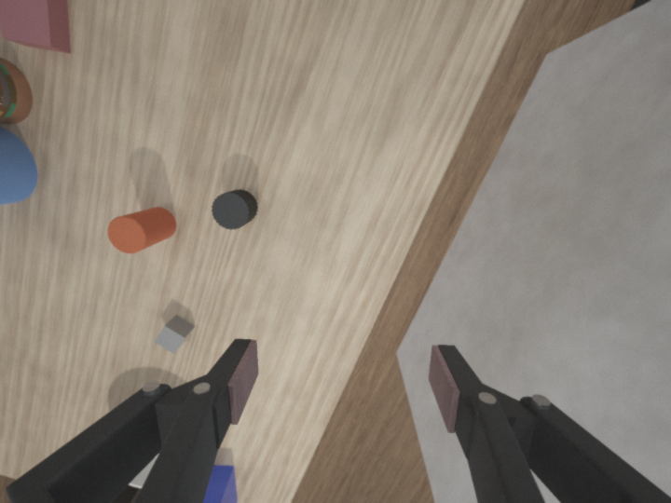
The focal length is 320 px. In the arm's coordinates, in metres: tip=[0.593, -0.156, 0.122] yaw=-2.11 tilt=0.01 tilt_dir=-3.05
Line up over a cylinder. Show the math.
Cylinder: at (141, 229)
Where the gripper would land: (344, 235)
Gap right in the image: about -0.174 m
Gap up in the image: about 0.015 m
Image right, in the arm's axes = (cos(yaw), sin(yaw)) = (cos(-2.11), sin(-2.11)) = (-0.513, -0.858)
Image up, in the arm's axes = (-sin(yaw), cos(yaw)) = (0.858, -0.513)
Move = gap right * image right + gap up * image up = -0.174 * (-0.513, -0.858) + 0.015 * (0.858, -0.513) = (0.102, 0.142) m
Goal = tip + move = (0.593, -0.156) + (0.102, 0.142) = (0.695, -0.014) m
Distance to move = sqrt(0.102^2 + 0.142^2) = 0.175 m
Lined up before the move (within 0.02 m)? 0.175 >= 0.02, so no
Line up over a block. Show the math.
Block: at (174, 333)
Where the gripper would land: (344, 235)
Gap right in the image: about -0.176 m
Gap up in the image: about -0.104 m
Image right, in the arm's axes = (cos(yaw), sin(yaw)) = (cos(-2.11), sin(-2.11)) = (-0.513, -0.858)
Image up, in the arm's axes = (-sin(yaw), cos(yaw)) = (0.858, -0.513)
Move = gap right * image right + gap up * image up = -0.176 * (-0.513, -0.858) + (-0.104) * (0.858, -0.513) = (0.001, 0.204) m
Goal = tip + move = (0.593, -0.156) + (0.001, 0.204) = (0.594, 0.048) m
Distance to move = sqrt(0.001^2 + 0.204^2) = 0.204 m
Lined up before the move (within 0.02 m)? 0.204 >= 0.02, so no
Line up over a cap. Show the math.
Cap: at (234, 209)
Where the gripper would land: (344, 235)
Gap right in the image: about -0.100 m
Gap up in the image: about 0.030 m
Image right, in the arm's axes = (cos(yaw), sin(yaw)) = (cos(-2.11), sin(-2.11)) = (-0.513, -0.858)
Image up, in the arm's axes = (-sin(yaw), cos(yaw)) = (0.858, -0.513)
Move = gap right * image right + gap up * image up = -0.100 * (-0.513, -0.858) + 0.030 * (0.858, -0.513) = (0.077, 0.070) m
Goal = tip + move = (0.593, -0.156) + (0.077, 0.070) = (0.670, -0.086) m
Distance to move = sqrt(0.077^2 + 0.070^2) = 0.104 m
Lined up before the move (within 0.02 m)? 0.104 >= 0.02, so no
